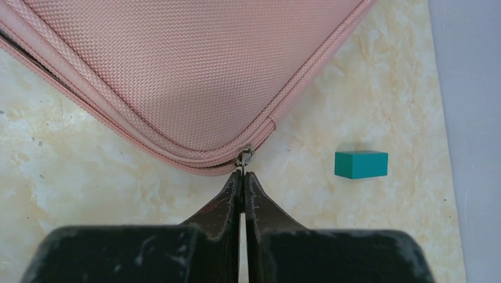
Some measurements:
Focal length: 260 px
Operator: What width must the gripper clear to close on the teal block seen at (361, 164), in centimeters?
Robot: My estimate is 2.7 cm.
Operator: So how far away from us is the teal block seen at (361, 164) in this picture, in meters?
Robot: Roughly 0.252 m.
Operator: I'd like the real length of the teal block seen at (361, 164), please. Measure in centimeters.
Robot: 5.5 cm, roughly.
